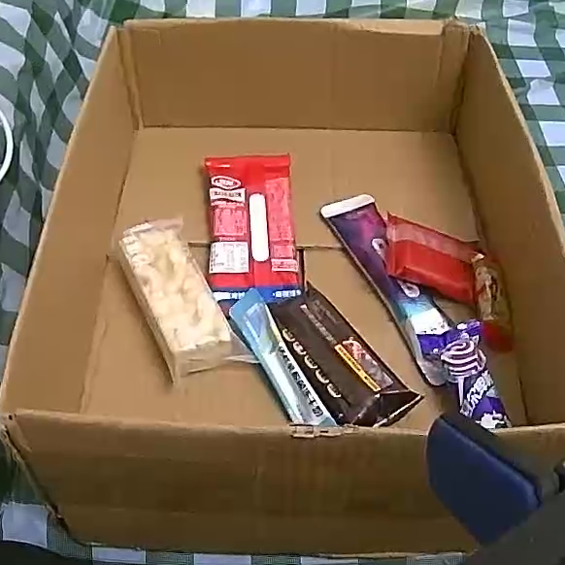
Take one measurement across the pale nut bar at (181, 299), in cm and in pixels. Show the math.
Physical size ≈ 4.4 cm
Edge pixels: (145, 318), (209, 285)
Apparent size = √((209 - 145)² + (318 - 285)²) = 72 px
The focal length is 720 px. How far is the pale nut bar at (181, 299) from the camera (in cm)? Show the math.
Depth = focal length · physical size / apparent size = 720 · 4.4 / 72 = 44.0 cm
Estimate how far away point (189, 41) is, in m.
0.527
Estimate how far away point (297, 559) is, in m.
0.370
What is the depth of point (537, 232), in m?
0.376
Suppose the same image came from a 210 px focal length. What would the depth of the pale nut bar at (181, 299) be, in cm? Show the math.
Depth = focal length · physical size / apparent size = 210 · 4.4 / 72 = 12.8 cm
